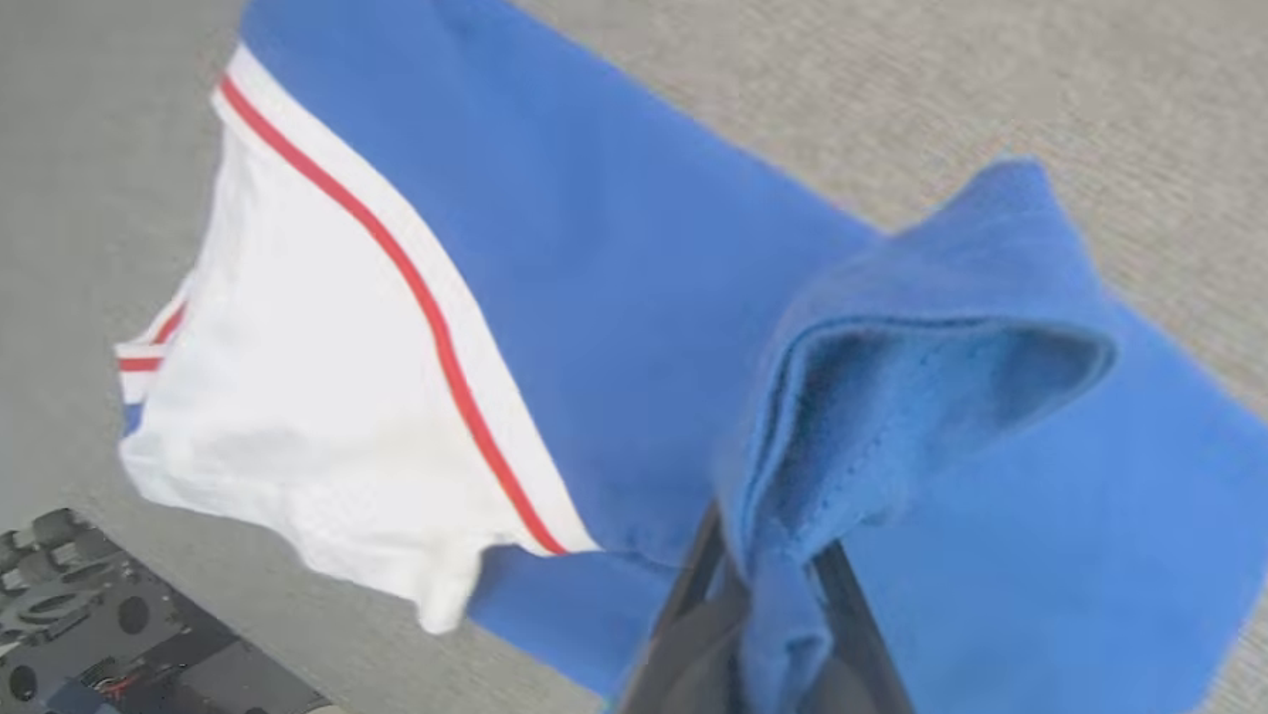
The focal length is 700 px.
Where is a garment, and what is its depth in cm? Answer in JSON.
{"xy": [528, 332], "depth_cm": 19.0}
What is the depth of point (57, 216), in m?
0.23
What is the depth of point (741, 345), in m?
0.19
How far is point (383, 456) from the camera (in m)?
0.19
